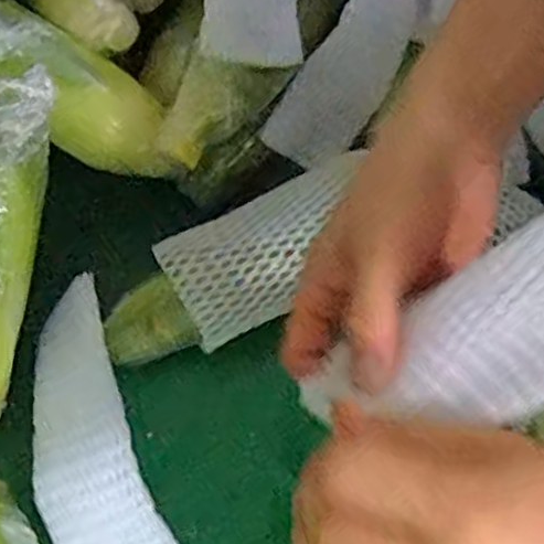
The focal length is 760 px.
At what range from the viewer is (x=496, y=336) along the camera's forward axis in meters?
0.263

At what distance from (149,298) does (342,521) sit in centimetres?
23.7

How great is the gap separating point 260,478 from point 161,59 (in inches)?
11.31

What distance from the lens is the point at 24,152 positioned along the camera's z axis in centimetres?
42.9

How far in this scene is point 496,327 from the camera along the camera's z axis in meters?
0.261

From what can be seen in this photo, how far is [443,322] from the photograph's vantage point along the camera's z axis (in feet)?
0.887

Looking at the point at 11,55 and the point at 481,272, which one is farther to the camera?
the point at 11,55

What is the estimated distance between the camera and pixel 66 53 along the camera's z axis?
455 millimetres

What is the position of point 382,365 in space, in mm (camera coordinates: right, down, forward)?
(42, 35, 291)

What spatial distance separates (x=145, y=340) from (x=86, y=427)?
0.197ft

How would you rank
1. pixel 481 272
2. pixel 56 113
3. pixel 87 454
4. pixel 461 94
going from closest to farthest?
pixel 481 272
pixel 461 94
pixel 87 454
pixel 56 113

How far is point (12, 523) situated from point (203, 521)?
11.1 cm

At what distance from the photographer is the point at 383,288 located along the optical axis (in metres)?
0.293

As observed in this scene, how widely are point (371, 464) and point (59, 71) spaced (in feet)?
1.047

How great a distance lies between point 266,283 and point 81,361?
0.116 metres

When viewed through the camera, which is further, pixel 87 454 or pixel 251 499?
pixel 251 499

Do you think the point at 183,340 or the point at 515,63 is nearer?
the point at 515,63

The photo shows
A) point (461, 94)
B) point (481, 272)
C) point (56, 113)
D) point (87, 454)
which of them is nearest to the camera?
point (481, 272)

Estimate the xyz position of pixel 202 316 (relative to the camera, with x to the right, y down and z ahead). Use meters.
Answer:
(-0.041, 0.026, 0.446)

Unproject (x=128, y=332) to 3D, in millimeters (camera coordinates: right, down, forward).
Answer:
(-84, 35, 447)

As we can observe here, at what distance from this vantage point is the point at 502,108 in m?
0.320

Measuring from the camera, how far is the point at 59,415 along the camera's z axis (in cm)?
42.8

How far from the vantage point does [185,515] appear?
1.484 feet
